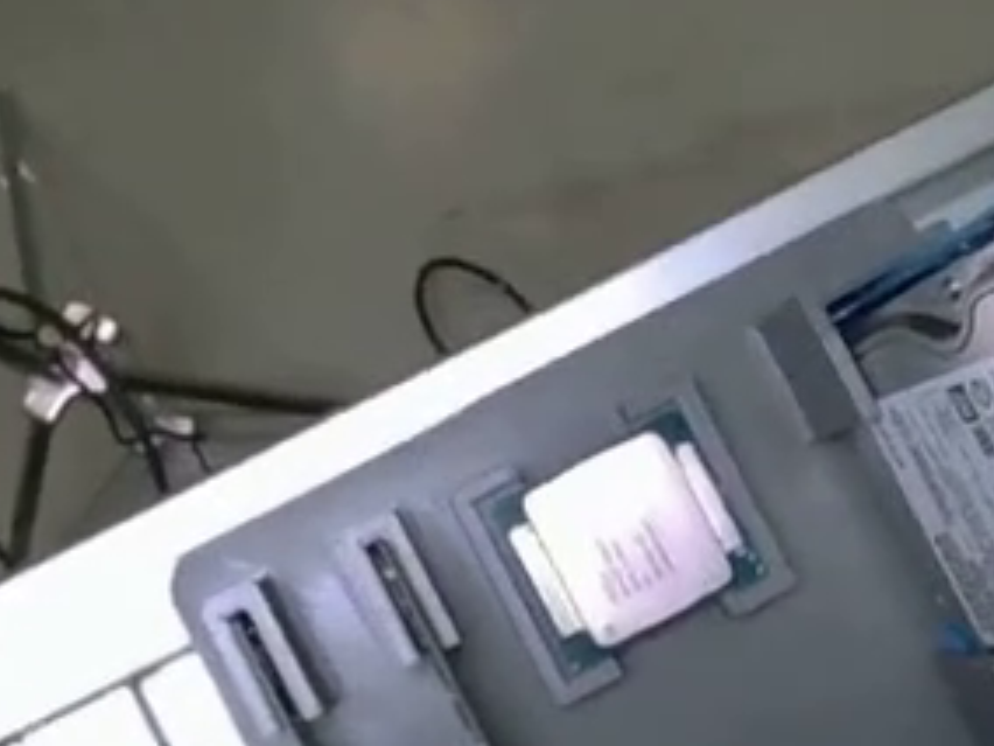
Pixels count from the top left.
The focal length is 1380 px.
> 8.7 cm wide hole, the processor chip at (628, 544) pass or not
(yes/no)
Yes.
